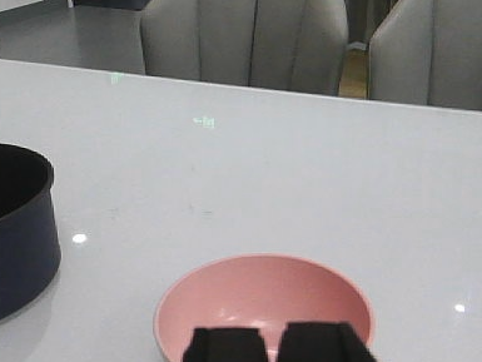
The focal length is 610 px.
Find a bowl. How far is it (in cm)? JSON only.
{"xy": [263, 292], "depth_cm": 44.0}
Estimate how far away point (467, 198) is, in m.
0.642
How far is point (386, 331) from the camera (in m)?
0.455
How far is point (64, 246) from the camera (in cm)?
55.7
